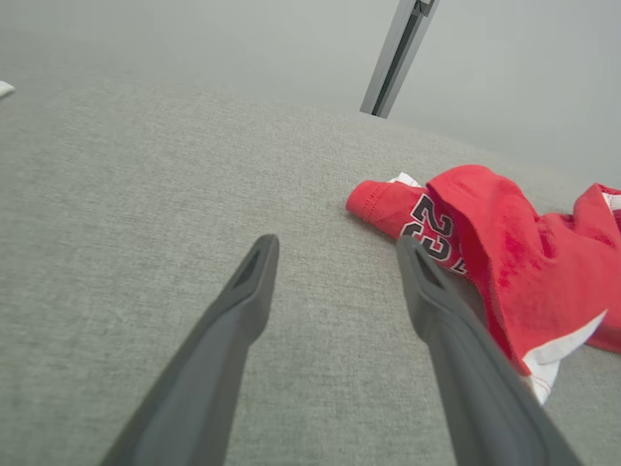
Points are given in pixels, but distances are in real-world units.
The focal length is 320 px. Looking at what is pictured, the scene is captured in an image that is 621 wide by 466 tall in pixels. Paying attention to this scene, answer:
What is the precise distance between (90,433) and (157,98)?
0.251m

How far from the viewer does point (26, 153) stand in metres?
0.196

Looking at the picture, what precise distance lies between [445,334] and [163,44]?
74.0cm

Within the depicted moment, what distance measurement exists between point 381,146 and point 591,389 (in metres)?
0.248

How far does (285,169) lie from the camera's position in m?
0.241

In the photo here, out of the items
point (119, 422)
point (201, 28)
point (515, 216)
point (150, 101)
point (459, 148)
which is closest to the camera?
point (119, 422)

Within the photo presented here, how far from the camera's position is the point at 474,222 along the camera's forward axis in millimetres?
168

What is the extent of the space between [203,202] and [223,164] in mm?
43

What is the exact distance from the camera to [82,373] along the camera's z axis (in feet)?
0.416

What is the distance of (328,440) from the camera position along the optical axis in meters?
0.128

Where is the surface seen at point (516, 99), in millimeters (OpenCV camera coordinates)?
(485, -315, 688)

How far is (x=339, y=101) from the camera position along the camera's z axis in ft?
2.284

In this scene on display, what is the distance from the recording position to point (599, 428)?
15.3 centimetres

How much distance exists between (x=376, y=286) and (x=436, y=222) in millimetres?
54

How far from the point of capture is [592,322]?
6.44 inches

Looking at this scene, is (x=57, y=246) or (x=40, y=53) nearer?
(x=57, y=246)

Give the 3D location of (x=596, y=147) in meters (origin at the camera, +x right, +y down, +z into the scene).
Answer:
(0.785, -0.234, 0.771)

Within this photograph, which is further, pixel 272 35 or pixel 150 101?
pixel 272 35

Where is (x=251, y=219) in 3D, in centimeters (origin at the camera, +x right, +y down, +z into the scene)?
(-3.5, -0.8, 19.5)

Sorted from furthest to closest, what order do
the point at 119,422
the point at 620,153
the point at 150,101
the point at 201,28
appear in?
the point at 620,153 > the point at 201,28 > the point at 150,101 > the point at 119,422

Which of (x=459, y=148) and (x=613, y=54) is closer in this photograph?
(x=459, y=148)

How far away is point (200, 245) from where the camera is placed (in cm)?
17.5

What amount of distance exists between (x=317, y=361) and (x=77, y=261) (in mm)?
118
